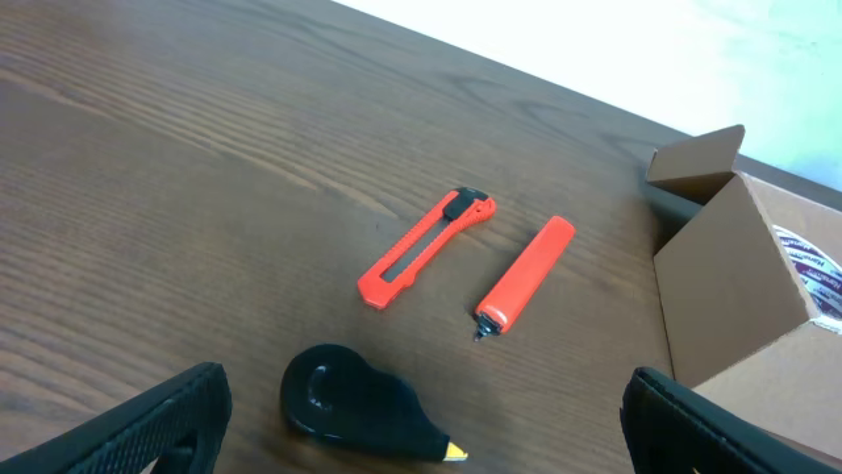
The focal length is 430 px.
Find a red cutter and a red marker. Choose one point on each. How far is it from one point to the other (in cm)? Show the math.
Red cutter: pixel (466, 208), depth ≈ 32.5 cm
Red marker: pixel (501, 307), depth ≈ 25.3 cm
Offset across the image ≈ 6.5 cm
Depth offset = 32.5 - 25.3 = 7.2 cm
Straight-line distance = √(offset across the image² + depth offset²) = √(6.5² + 7.2²) = 9.7 cm
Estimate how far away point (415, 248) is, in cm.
29.2
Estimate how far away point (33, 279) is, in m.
0.218
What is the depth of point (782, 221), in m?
0.312
